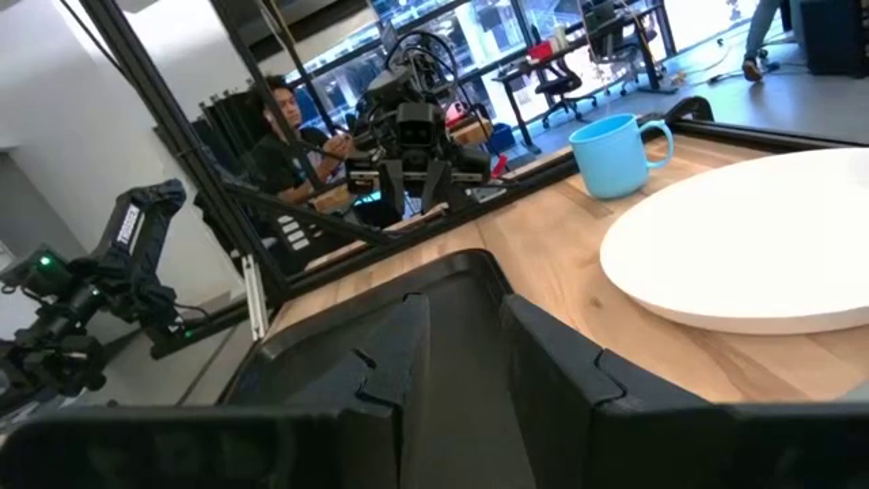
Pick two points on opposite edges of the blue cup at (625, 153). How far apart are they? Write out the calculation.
Actual size: about 10.7 cm
Edge pixels: (613, 115), (637, 189)
Size in pixels = sqrt((637 - 613)^2 + (189 - 115)^2) = 78 px
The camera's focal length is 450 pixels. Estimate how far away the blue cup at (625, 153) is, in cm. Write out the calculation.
Depth = focal length * actual size / size in pixels = 450 * 10.7 / 78 = 61.7 cm
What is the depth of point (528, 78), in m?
4.160
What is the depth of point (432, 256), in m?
0.697
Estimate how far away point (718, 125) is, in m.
0.623
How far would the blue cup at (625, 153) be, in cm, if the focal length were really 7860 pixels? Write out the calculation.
Depth = focal length * actual size / size in pixels = 7860 * 10.7 / 78 = 1078.2 cm
